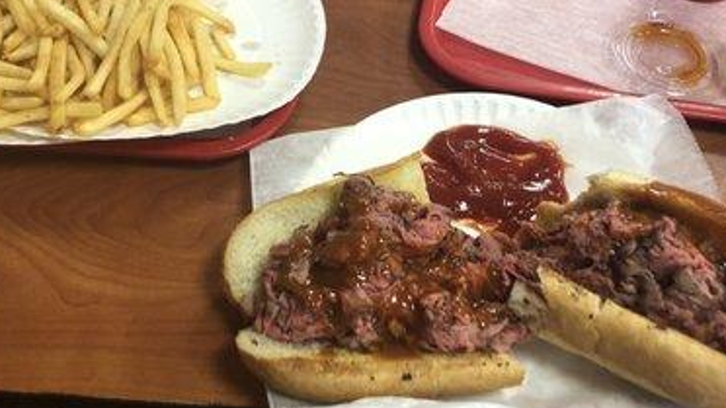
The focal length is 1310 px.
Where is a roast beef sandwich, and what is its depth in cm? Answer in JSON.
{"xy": [373, 293], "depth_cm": 55.2}
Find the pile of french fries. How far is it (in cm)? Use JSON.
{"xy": [69, 40], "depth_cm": 64.4}
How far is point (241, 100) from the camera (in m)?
0.64
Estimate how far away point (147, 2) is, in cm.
65.3
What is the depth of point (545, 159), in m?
0.62
